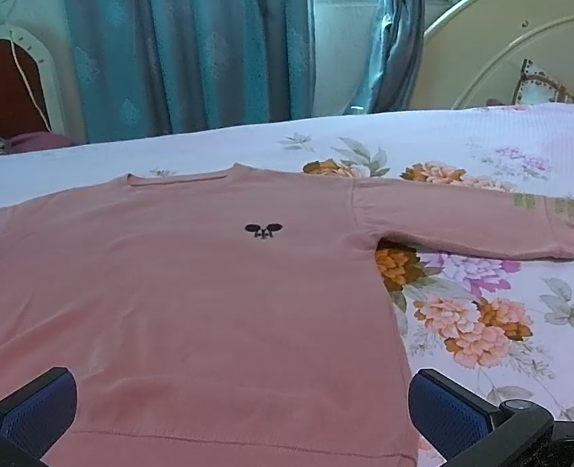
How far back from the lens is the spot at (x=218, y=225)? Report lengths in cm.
61.9

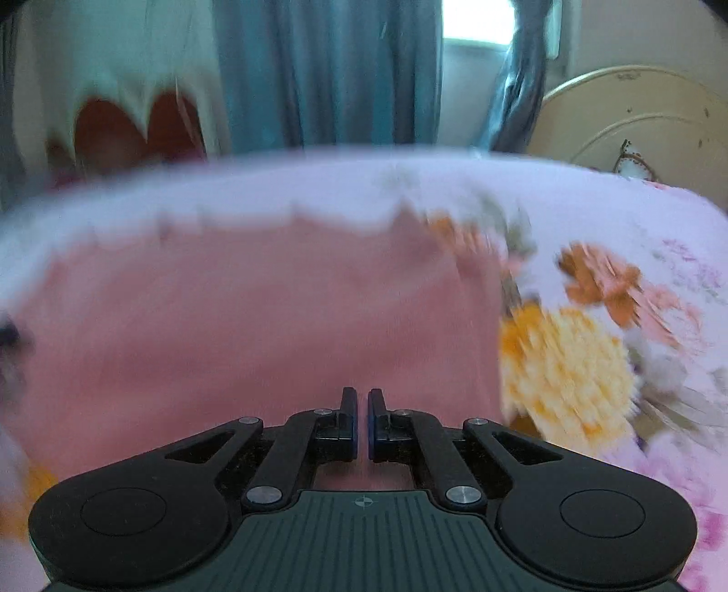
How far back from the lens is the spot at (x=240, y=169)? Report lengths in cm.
44.6

